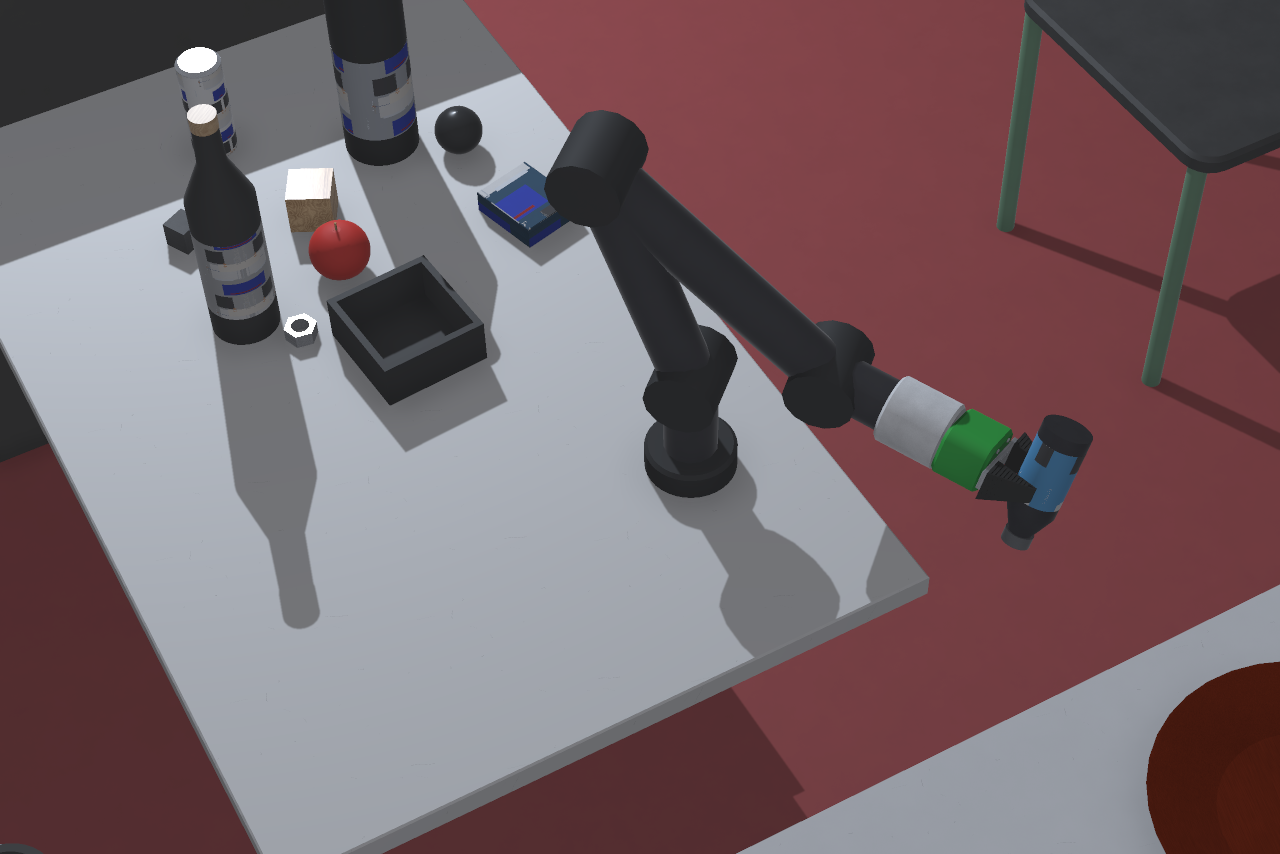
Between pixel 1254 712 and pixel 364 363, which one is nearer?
pixel 1254 712

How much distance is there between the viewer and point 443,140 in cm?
267.5

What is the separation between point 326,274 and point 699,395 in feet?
1.74

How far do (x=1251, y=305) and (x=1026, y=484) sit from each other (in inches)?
56.90

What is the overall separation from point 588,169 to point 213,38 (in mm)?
1131

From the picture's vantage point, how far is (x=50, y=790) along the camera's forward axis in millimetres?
2978

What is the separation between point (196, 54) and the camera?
8.627ft

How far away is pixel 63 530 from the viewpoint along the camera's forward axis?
326.2 centimetres

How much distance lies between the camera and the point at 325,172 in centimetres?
261.6

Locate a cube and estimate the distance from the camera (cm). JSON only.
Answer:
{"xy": [178, 232], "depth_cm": 258.4}

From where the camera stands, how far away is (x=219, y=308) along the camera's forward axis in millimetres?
2473

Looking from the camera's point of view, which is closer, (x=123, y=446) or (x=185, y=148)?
(x=123, y=446)

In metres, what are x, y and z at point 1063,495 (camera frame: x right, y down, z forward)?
(0.410, 0.066, 2.212)

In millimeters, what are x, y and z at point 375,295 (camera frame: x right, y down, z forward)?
(-290, -144, 2506)

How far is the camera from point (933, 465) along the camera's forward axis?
2.23m

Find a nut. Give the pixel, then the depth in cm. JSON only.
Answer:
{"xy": [300, 325], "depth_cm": 252.0}

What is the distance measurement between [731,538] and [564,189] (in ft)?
1.43

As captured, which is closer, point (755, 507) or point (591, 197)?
point (591, 197)

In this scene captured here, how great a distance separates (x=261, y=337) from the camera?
2.51 metres
